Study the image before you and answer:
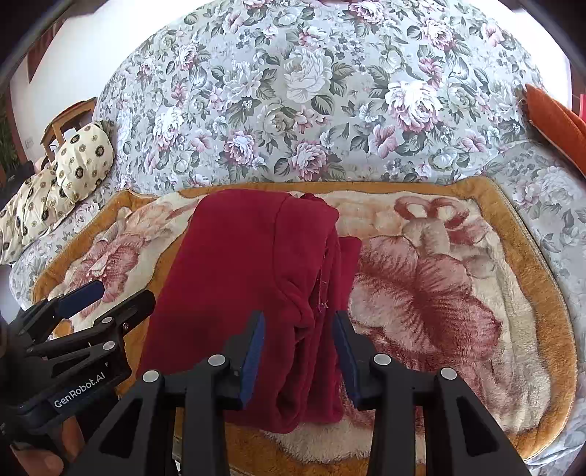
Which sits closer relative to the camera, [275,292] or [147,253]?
[275,292]

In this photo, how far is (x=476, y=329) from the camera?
0.16 meters

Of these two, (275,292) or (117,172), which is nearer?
(275,292)

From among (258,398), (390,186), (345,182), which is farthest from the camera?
(345,182)

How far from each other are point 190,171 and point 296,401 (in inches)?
22.15

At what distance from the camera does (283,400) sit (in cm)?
12.5

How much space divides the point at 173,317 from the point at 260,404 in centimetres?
11.7

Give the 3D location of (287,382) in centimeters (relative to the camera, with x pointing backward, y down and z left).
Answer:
(-13.1, 7.9, 0.5)

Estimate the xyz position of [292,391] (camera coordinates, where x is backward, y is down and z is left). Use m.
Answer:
(-0.128, 0.085, 0.001)

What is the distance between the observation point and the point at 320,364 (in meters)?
0.15

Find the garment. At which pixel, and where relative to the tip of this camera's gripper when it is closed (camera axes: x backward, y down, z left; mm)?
[242,278], offset (-62, -20, 46)

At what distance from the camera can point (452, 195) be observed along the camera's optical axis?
0.34m

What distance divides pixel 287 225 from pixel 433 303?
0.17 meters

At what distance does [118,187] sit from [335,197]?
2.282ft

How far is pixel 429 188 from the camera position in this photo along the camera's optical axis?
0.37 m

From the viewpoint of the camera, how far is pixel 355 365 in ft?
0.25

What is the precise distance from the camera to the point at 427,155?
354 millimetres

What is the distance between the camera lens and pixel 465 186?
0.33 metres
